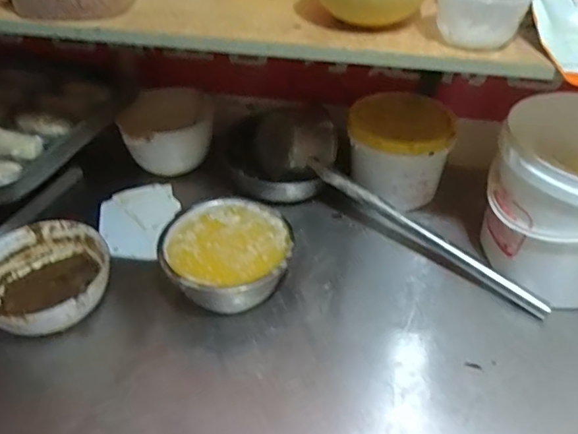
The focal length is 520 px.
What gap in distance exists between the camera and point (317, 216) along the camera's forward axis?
0.960 meters

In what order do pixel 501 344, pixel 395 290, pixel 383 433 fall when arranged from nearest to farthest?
1. pixel 383 433
2. pixel 501 344
3. pixel 395 290

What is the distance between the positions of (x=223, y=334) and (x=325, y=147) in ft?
1.247

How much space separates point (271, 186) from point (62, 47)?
1.788ft

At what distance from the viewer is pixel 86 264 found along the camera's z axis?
804 mm

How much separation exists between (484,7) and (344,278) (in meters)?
0.446

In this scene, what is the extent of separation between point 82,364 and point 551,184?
0.661 m

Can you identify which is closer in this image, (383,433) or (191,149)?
(383,433)

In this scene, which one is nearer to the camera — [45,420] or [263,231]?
[45,420]

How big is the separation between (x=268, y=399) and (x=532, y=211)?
1.412 ft

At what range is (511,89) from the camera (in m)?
0.954

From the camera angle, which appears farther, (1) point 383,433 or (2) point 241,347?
(2) point 241,347

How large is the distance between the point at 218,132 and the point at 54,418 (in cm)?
56.1

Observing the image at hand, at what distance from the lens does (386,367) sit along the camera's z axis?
2.266 feet

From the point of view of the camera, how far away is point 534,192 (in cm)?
67.2

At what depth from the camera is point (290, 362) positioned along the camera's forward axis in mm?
707

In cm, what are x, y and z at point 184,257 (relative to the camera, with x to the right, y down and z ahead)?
(-14.7, 5.7, 73.9)

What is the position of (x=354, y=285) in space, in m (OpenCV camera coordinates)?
(0.105, 0.108, 0.820)

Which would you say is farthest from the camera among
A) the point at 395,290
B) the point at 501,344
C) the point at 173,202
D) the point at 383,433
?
the point at 173,202

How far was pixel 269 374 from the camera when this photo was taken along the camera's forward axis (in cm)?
69.5

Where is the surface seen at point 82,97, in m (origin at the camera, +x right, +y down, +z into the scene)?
(-0.405, -0.233, 1.038)

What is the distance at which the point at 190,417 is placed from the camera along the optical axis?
0.653 m

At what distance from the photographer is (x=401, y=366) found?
0.691 meters
